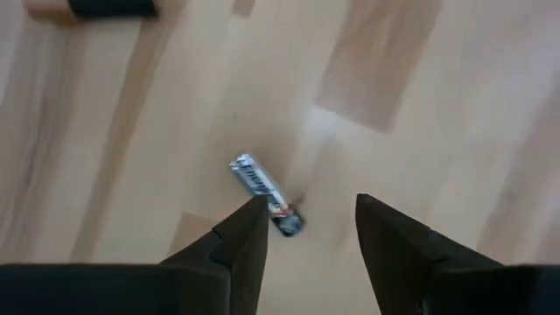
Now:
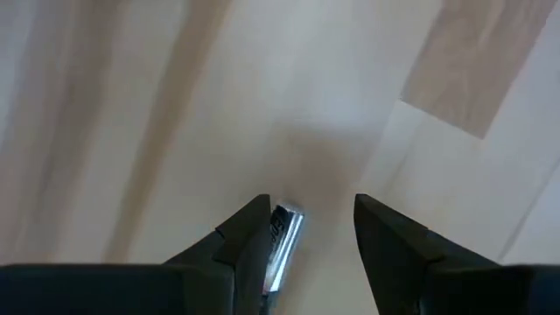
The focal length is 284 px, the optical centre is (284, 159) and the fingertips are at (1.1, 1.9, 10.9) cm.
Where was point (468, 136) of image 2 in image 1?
[375, 132]
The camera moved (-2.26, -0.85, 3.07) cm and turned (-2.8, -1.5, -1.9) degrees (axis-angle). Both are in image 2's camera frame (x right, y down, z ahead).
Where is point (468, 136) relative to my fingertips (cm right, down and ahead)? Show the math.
Match in image 1: (375, 132)
Lens distortion: small
With the camera's turn undone = (375, 132) rotated by (2.8, 1.5, 1.9) degrees = (385, 121)
Disparity in x = 385 - 468 = -83 px
Pixels from centre = 385 - 284 = 101 px
Depth = (focal length × move right - pixels from centre × move ahead) / disparity = (284 × (-2.26) - 101 × 3.07) / (-83) = (-641.84 - 310.07) / (-83) = -951.91 / (-83) = 11.5 cm
Right of the camera = (x - centre x) × depth / focal length = (468 - 284) × 11.5 / 284 = 7.5 cm
Down from the camera = (y - centre y) × depth / focal length = (136 - 159) × 11.5 / 284 = -0.9 cm
Offset = (right, down, depth) - fingertips = (7.5, -0.9, 11.5) - (1.1, 1.9, 10.9) = (6.4, -2.8, 0.6) cm
Between the fingers? no
